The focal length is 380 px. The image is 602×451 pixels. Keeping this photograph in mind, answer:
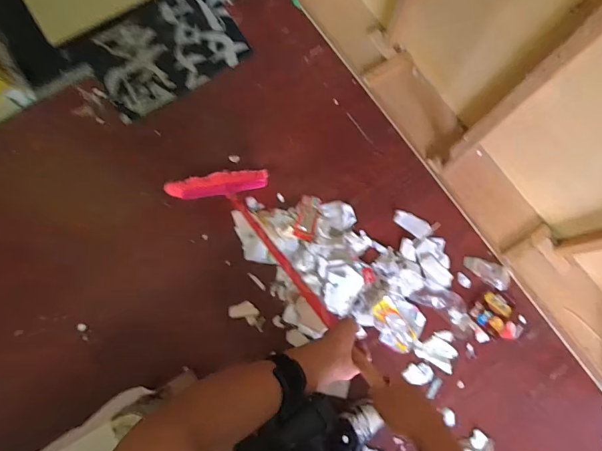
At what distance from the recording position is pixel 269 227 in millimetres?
1362

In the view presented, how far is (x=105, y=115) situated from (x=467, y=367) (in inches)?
63.41

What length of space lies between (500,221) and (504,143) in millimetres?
270

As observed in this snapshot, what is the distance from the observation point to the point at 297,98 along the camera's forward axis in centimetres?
149.6

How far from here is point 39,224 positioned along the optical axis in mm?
1354

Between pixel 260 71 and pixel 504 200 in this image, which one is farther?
pixel 260 71

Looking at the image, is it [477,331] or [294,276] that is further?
[477,331]

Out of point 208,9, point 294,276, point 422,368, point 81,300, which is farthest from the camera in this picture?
point 208,9

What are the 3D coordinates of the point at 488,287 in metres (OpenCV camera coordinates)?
(0.658, 0.217, 1.334)

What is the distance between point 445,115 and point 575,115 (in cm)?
45.8

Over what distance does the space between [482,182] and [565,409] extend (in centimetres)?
80.7

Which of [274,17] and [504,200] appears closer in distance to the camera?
[504,200]

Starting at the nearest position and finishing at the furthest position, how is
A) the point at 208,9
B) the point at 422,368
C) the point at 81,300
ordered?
1. the point at 422,368
2. the point at 81,300
3. the point at 208,9

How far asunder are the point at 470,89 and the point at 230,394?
49.46 inches

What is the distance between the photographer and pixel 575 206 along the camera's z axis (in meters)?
1.227

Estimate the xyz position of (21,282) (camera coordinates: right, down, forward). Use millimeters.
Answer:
(-918, 186, 1276)

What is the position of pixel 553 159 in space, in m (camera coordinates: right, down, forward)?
(0.798, -0.209, 1.192)

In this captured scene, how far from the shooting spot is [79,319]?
142.6 centimetres

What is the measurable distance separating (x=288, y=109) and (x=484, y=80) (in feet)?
2.272

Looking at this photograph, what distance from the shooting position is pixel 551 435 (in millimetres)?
1263

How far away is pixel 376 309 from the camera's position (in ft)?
4.221

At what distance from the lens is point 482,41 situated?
1.142m

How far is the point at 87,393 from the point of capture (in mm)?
1628
